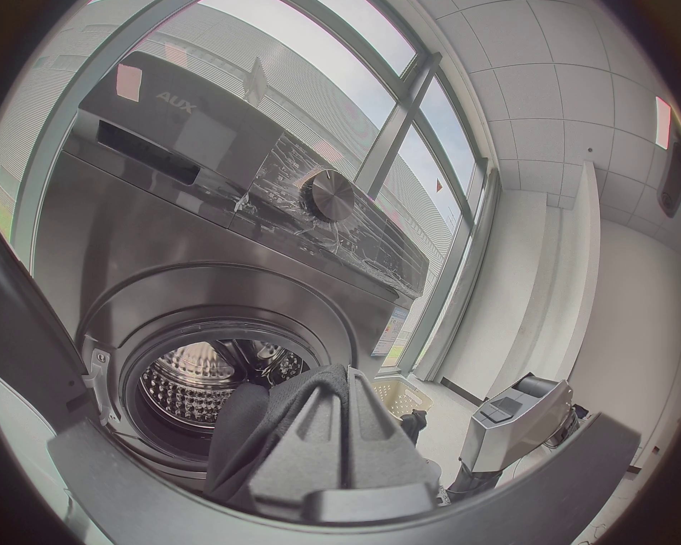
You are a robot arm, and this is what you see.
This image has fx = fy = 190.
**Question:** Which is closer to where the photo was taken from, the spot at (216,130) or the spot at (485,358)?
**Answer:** the spot at (216,130)

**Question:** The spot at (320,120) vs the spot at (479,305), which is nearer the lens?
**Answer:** the spot at (320,120)

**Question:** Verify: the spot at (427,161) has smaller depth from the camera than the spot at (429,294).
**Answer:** yes

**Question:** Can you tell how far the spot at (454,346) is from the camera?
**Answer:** 1.94 m

